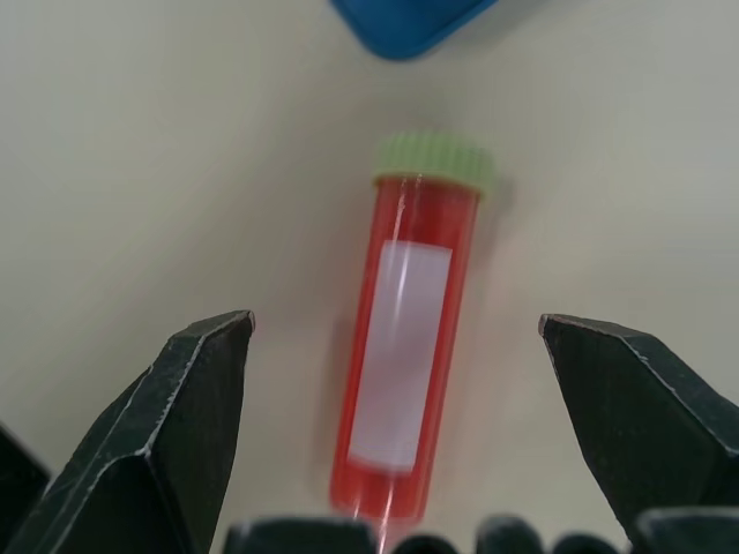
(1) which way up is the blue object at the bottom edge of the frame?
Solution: The blue object is at the top edge, and it's cut off, so its orientation isn't clear.
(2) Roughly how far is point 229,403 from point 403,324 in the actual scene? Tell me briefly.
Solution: The straight-line distance between point 229,403 and point 403,324 is 0.055m.
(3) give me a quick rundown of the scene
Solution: A capped red tube with a white label lies on a pale surface between two dark gripper fingers. Part of a blue object shows at the top edge, and a few blurry dark gripper parts run along the bottom.
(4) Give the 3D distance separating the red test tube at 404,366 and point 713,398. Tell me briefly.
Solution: The estimated distance from point 713,398 to the red test tube at 404,366 is 0.073m.
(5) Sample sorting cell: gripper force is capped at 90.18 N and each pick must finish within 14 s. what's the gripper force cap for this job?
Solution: The gripper force is capped at 90.18 N.
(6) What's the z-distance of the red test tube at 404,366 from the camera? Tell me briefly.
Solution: The red test tube at 404,366 sits 0.124m from the camera.
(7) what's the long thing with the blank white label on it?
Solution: It's a red tube with a light green ribbed cap, like a test tube or sample vial.
